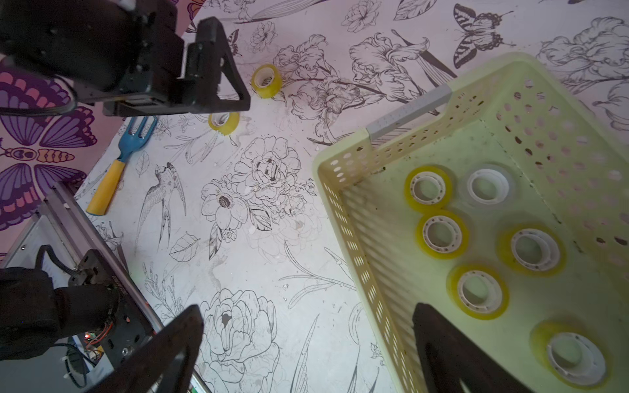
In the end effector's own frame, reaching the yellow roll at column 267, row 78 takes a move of 0.073 m to the left, 0.084 m up and 0.349 m forward.
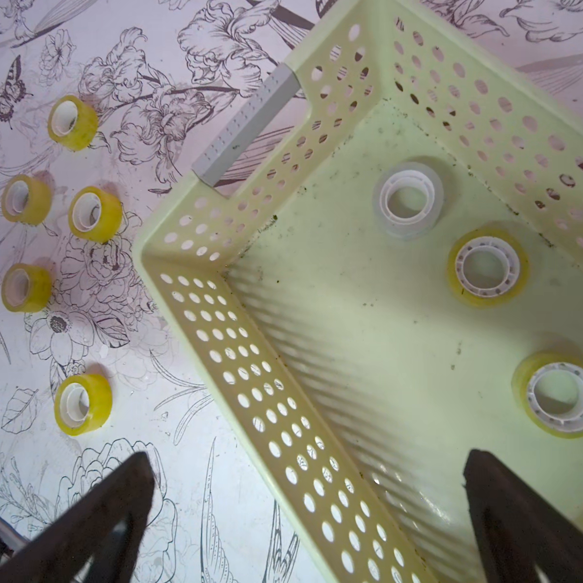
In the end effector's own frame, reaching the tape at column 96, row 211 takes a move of 0.221 m to the left, 0.003 m up and 0.267 m forward.
